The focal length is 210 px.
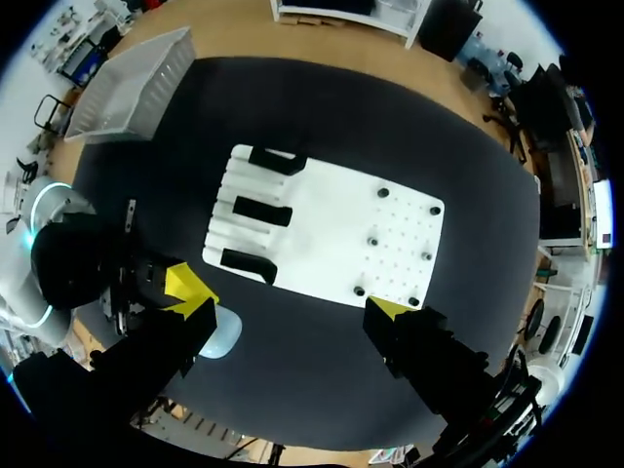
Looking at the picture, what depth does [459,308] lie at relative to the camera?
228 millimetres

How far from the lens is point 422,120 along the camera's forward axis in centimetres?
24.6

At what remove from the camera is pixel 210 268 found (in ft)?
0.818

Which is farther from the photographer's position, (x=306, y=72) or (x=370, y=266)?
(x=306, y=72)

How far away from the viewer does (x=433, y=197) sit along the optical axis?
23.9 centimetres

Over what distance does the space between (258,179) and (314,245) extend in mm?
104

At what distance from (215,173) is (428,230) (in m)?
0.293

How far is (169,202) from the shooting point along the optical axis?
257mm

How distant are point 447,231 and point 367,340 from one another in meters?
0.186

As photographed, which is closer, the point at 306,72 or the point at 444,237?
the point at 444,237

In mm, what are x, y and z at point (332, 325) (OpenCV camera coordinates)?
(43, 123, 238)

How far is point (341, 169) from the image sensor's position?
243 millimetres

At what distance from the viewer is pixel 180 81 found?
27.2 cm

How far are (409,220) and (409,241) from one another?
0.026 metres

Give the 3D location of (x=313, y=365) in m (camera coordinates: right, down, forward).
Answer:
(0.020, 0.187, 0.236)

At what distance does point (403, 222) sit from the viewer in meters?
0.236

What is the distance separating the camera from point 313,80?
258 mm

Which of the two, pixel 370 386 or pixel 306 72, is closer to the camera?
pixel 370 386

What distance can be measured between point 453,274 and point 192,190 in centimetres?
39.1

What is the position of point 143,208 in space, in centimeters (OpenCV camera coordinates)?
(-24.6, -3.1, 26.0)

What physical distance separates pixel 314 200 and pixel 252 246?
3.62 inches
